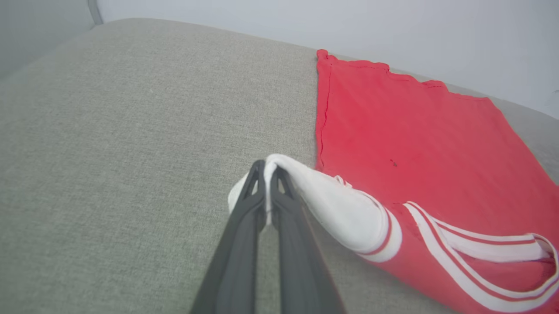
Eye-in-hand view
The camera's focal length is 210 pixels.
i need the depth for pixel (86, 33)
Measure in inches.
Looks like 13.3 inches.
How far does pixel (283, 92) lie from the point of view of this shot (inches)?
That's 11.2 inches.
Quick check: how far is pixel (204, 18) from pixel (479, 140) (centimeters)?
Straight line: 64.5 centimeters.
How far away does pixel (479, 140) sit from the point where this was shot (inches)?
Roughly 11.7 inches.
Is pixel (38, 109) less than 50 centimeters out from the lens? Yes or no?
yes
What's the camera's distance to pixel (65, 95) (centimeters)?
Maybe 22.5 centimeters.
